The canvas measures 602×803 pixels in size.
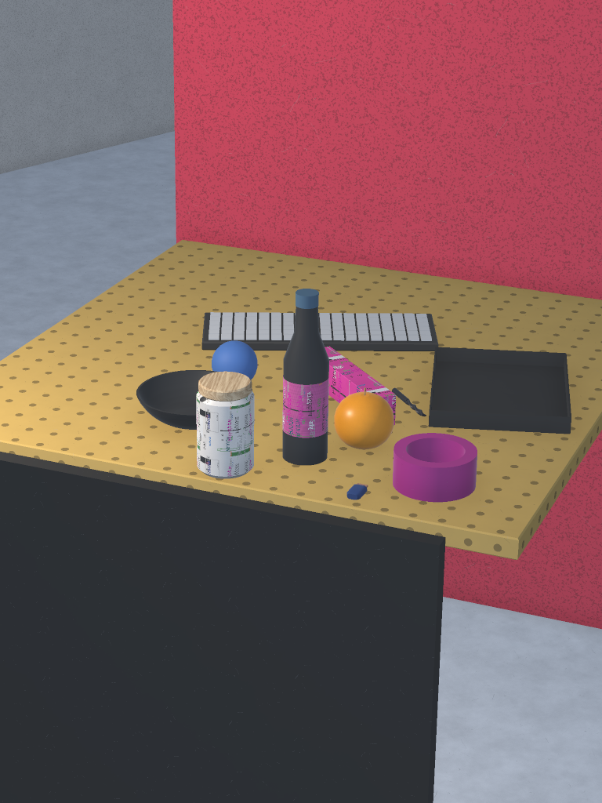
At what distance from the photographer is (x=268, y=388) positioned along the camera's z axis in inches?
107.49

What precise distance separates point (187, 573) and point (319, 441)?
0.465m

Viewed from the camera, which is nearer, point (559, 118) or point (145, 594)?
point (145, 594)

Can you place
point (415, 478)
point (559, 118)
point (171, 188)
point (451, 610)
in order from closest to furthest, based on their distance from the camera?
point (415, 478)
point (559, 118)
point (451, 610)
point (171, 188)

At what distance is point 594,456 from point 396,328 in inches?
19.50

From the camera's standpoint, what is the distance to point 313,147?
3.188 m

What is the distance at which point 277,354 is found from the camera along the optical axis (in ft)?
9.364

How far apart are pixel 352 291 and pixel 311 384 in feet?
2.266

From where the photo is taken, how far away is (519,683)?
3.145 metres

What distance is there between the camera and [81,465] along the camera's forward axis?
8.252 feet

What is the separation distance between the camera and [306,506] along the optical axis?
240.4 cm

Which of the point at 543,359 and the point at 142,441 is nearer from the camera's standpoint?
the point at 142,441

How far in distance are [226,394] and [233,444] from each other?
0.230 feet

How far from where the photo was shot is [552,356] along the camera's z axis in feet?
9.209

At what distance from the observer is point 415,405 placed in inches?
104.69

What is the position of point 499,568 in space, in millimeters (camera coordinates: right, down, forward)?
(352, 296, 3348)

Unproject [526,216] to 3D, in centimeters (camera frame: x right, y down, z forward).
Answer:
(36.8, -30.1, 308.9)

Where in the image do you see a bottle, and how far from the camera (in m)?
[306,386], 2.447 m
